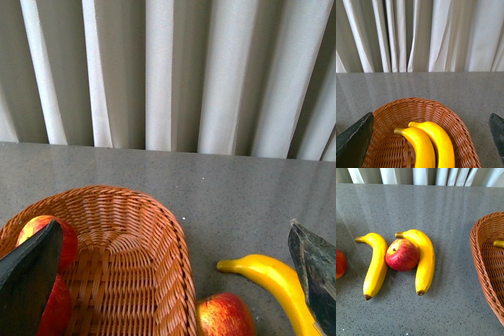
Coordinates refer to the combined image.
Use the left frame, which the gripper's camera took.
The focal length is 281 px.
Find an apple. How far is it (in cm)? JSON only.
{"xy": [224, 316], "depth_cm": 25.5}
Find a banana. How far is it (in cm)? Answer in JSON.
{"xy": [277, 286], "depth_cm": 33.7}
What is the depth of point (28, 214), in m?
0.381
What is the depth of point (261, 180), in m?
0.583
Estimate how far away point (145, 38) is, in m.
0.598
